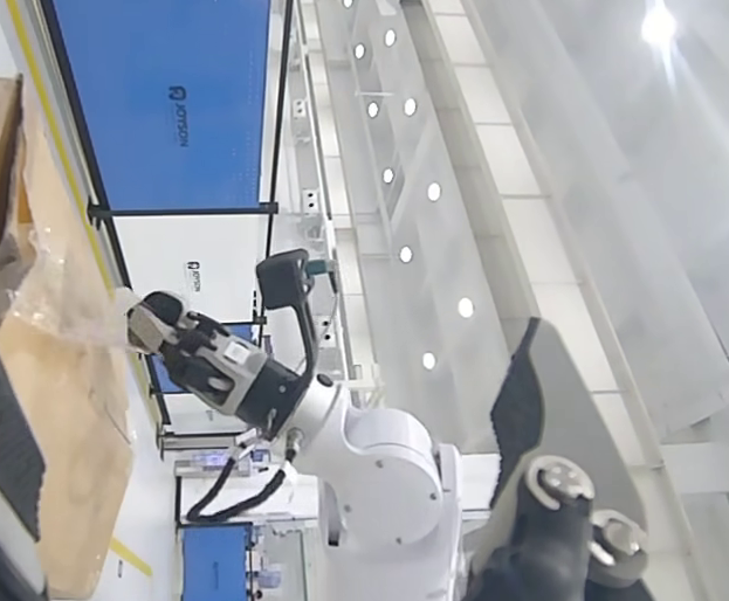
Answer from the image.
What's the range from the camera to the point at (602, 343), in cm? 554.7cm.
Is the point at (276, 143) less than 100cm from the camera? No.
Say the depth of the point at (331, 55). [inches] 306.2in.
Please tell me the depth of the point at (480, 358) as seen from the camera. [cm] 619.5cm.
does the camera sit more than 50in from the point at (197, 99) Yes.
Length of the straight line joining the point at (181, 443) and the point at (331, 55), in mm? 5564mm.
